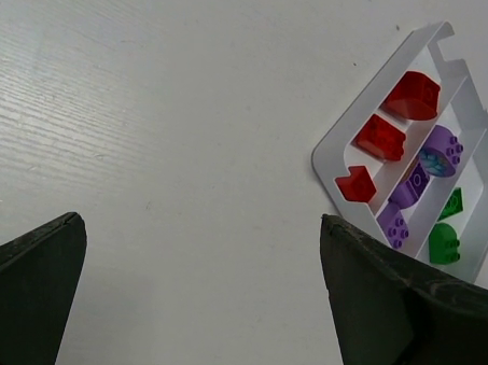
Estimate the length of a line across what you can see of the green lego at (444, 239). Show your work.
True size ~ 4.9 cm
Endpoints: (444, 223), (444, 264)
Size in the image = 264 - 223 = 41 px
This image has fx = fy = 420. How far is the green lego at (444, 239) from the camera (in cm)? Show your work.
Depth = focal length * true size / size in the image = 420 * 4.9 / 41 = 50.2 cm
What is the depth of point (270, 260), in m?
0.370
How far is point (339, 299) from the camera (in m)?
0.124
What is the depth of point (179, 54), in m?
0.320
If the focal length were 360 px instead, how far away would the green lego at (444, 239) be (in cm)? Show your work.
Depth = focal length * true size / size in the image = 360 * 4.9 / 41 = 43.0 cm
